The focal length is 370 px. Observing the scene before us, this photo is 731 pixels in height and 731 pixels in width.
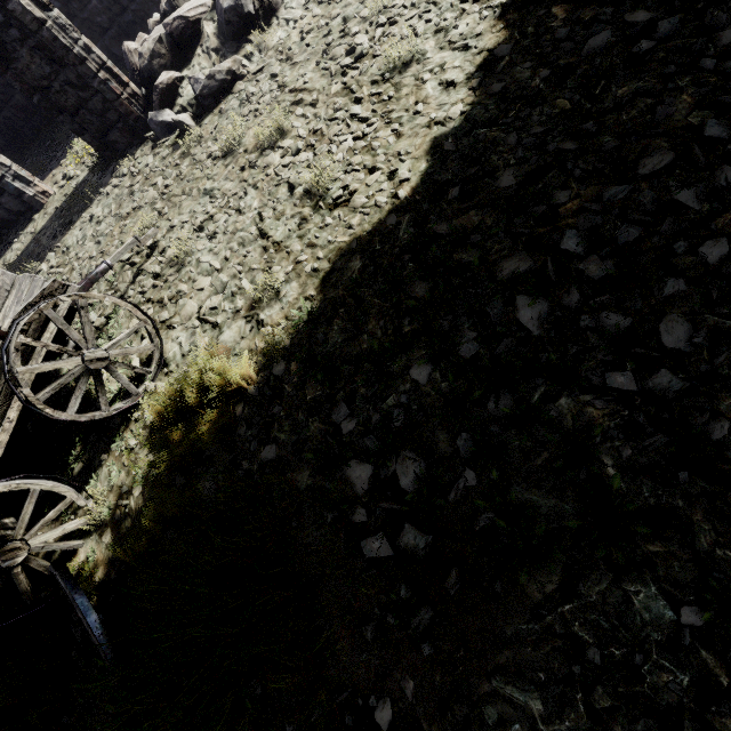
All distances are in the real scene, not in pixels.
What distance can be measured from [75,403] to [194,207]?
2807mm

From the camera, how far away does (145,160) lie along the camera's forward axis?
232 inches

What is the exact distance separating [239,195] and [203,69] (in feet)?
9.95

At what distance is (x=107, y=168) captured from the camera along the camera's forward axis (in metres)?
6.42

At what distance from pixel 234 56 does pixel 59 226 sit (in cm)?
415

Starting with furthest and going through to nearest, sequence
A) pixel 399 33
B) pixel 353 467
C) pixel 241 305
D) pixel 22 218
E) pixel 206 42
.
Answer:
pixel 22 218 > pixel 206 42 > pixel 399 33 > pixel 241 305 > pixel 353 467

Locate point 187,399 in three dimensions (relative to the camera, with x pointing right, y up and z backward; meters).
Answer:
(-1.56, -0.30, -3.21)

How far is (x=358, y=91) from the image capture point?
4113mm

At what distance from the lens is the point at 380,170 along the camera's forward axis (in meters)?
3.46

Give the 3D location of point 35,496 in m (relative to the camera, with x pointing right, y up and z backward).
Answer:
(-2.89, -1.15, -3.20)

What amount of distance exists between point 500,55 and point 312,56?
2782 mm

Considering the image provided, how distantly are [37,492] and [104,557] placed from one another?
0.82m

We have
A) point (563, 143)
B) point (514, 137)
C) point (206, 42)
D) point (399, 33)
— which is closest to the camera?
point (563, 143)

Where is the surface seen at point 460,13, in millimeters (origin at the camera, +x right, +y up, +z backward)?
(1004, 3709, -3848)

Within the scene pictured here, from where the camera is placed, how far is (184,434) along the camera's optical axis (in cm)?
323

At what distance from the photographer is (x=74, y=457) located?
3994 mm

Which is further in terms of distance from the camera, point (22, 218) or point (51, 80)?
point (22, 218)

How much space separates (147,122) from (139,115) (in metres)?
0.45

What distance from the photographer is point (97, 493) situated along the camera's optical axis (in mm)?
3510

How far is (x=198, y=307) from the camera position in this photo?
3951 millimetres

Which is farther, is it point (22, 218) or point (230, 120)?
point (22, 218)

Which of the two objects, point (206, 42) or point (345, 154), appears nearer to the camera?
point (345, 154)

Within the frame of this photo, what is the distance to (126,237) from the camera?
207 inches
